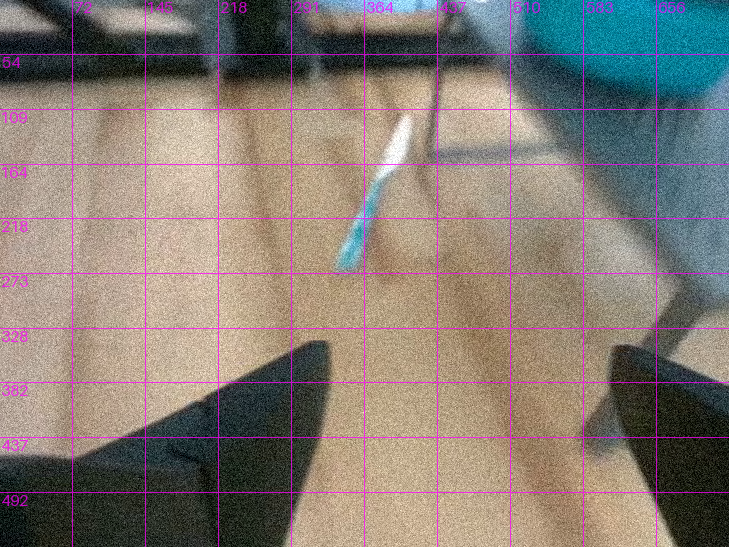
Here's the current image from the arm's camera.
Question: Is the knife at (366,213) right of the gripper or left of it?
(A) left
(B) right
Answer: (A) left

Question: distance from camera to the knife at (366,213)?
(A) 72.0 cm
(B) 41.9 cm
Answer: (B) 41.9 cm

